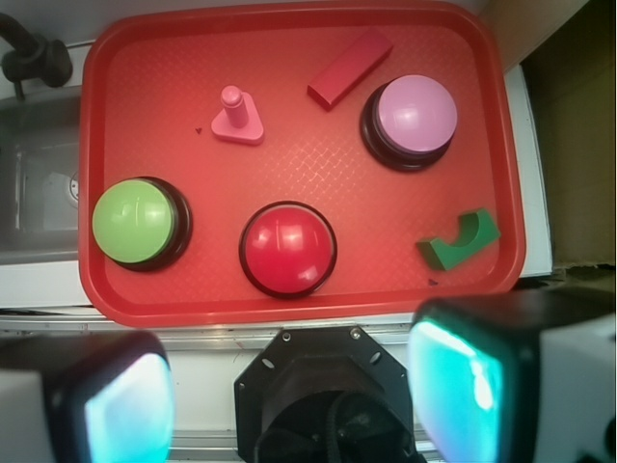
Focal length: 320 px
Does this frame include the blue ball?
no
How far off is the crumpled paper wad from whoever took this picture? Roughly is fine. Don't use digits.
not in this picture
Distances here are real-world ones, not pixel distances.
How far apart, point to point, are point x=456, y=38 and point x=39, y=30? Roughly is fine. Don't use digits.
forty-three centimetres
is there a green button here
yes
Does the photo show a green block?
yes
